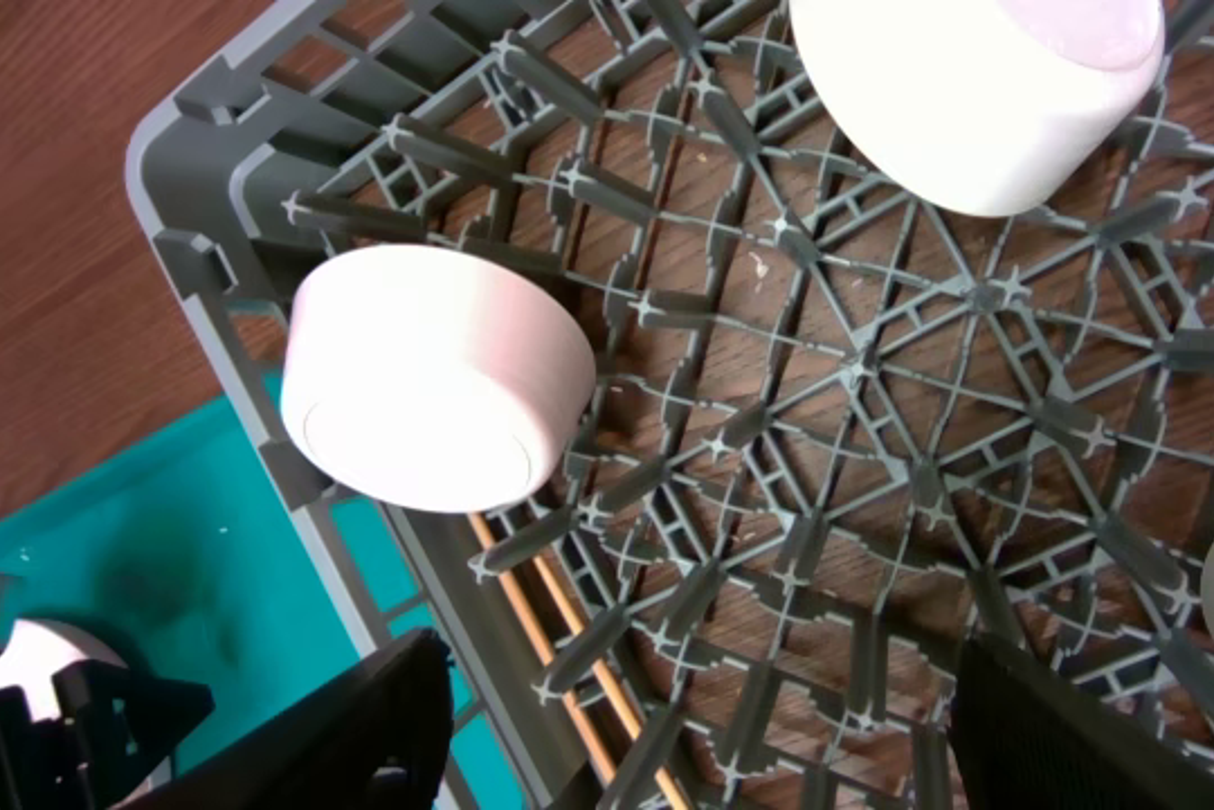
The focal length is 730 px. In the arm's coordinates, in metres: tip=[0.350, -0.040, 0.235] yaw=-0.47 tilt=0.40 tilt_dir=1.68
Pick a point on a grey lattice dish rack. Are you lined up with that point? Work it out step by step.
Grey lattice dish rack: at (837, 493)
Going straight down, the gripper lands at: (822, 433)
Gap right in the image ≈ 0.007 m
Gap up in the image ≈ -0.027 m
Image right, in the arm's axes = (cos(yaw), sin(yaw)) = (cos(-0.47), sin(-0.47)) = (0.892, -0.453)
Image up, in the arm's axes = (-sin(yaw), cos(yaw)) = (0.453, 0.892)
Move = gap right × image right + gap up × image up = 0.007 × (0.892, -0.453) + (-0.027) × (0.453, 0.892) = (-0.006, -0.027) m
Target = tip + move = (0.350, -0.040) + (-0.006, -0.027) = (0.344, -0.067) m
Length of the move = √((-0.006)² + (-0.027)²) = 0.028 m
Lined up (within 0.02 m)? 0.028 ≥ 0.02, so no
